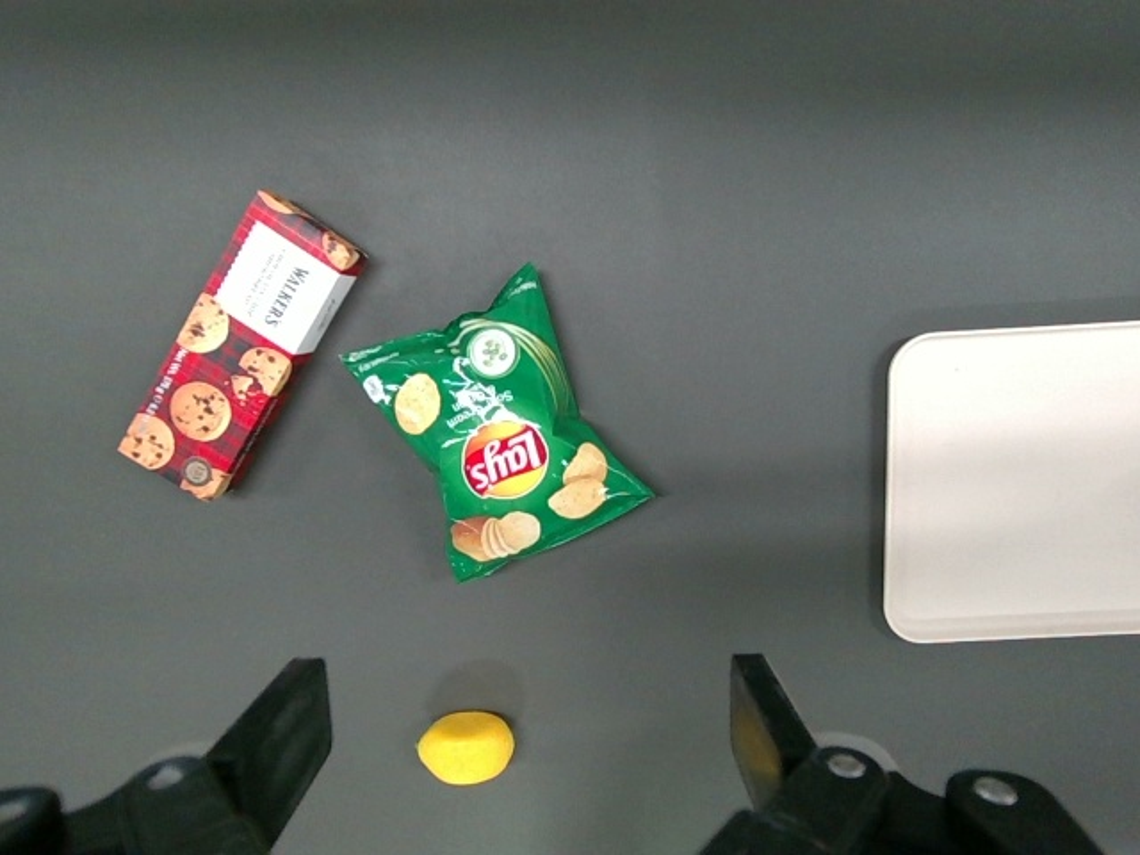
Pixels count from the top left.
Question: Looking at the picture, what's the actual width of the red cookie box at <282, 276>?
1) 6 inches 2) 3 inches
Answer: 2

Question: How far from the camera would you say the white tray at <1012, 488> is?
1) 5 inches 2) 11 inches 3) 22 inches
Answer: 3

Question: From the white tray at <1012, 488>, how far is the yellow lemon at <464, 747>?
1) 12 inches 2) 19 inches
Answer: 2

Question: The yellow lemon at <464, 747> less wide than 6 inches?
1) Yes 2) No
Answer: 1

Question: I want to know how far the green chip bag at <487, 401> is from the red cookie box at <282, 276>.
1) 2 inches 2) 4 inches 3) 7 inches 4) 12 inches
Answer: 3

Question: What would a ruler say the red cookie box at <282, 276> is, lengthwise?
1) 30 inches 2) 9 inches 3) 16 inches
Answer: 2

